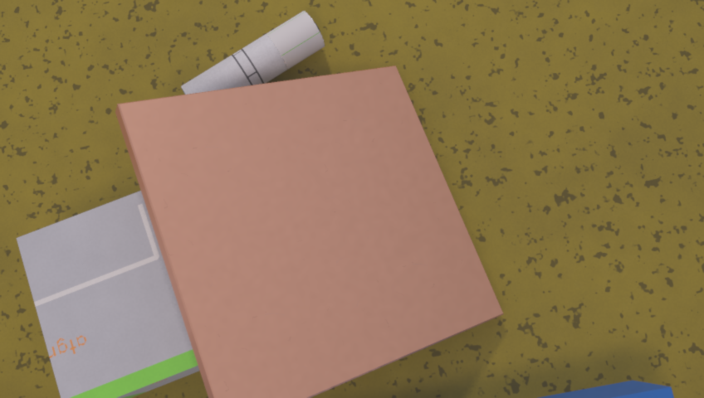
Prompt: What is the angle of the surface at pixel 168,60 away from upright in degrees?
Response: ~90°

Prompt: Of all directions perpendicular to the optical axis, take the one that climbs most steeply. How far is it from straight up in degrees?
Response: ~78°

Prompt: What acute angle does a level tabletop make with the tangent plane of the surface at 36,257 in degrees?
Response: ~0°

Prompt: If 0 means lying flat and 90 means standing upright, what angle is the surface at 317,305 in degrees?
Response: ~29°

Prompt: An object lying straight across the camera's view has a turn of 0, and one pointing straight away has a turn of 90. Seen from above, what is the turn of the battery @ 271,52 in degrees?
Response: ~33°

